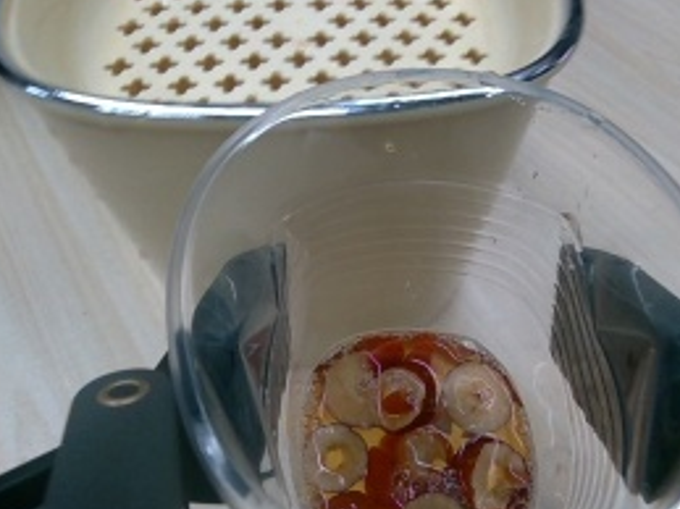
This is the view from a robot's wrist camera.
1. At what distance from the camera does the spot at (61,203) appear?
Roughly 10.6in.
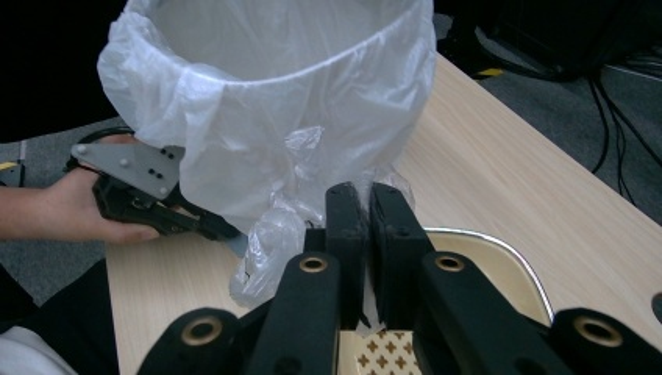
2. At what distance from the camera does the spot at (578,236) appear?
Roughly 15.7in.
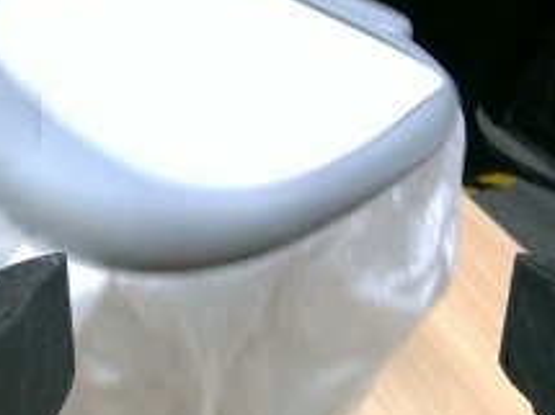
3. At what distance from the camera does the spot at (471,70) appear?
Roughly 66.1in.
